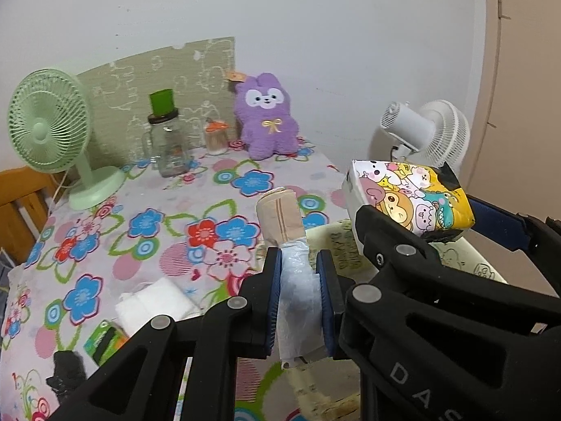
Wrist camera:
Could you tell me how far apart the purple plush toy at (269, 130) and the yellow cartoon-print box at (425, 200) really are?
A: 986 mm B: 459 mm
B
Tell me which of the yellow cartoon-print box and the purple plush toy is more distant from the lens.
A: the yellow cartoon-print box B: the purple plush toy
B
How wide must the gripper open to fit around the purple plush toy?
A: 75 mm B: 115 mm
B
